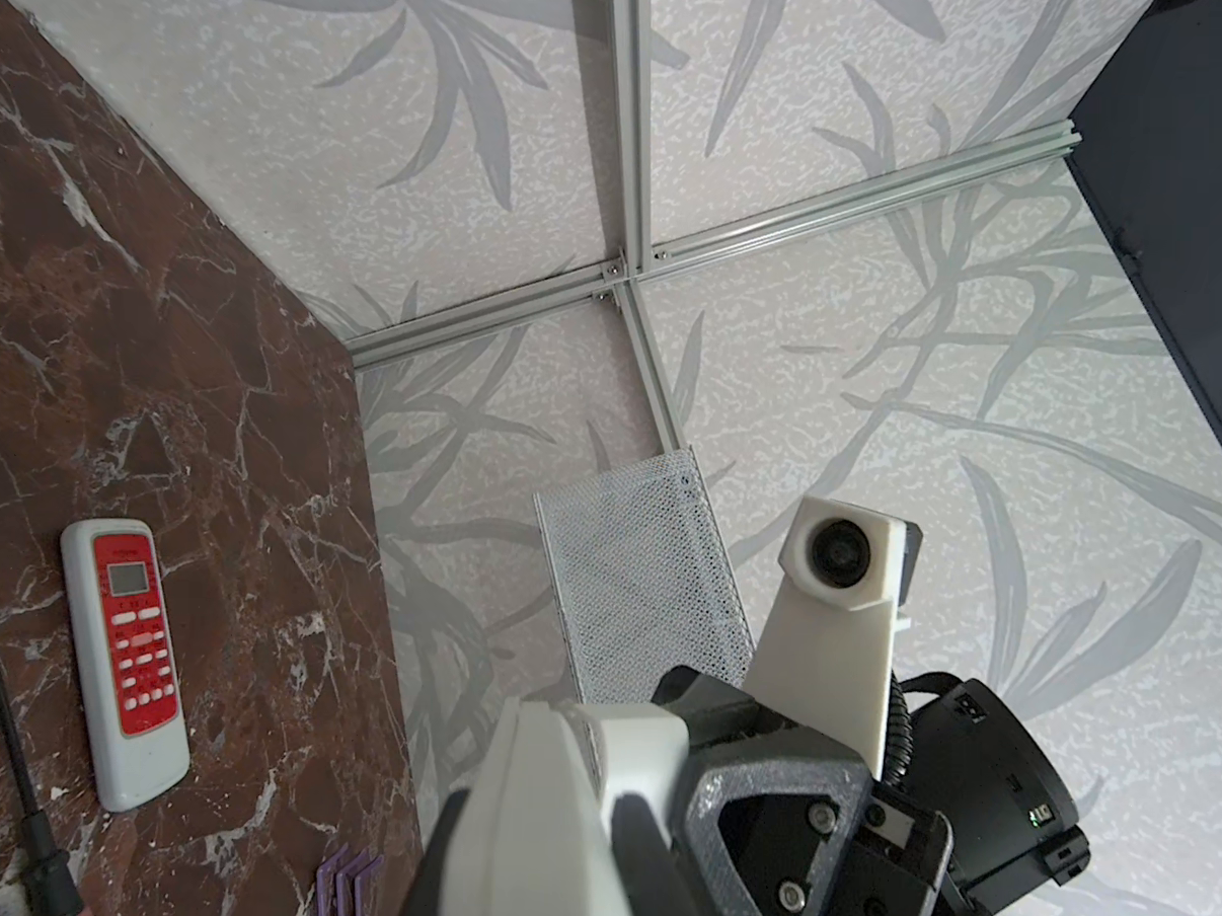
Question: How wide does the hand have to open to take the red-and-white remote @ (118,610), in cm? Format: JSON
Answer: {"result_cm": 4.6}

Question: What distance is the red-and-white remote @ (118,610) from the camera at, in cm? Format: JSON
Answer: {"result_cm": 34.6}

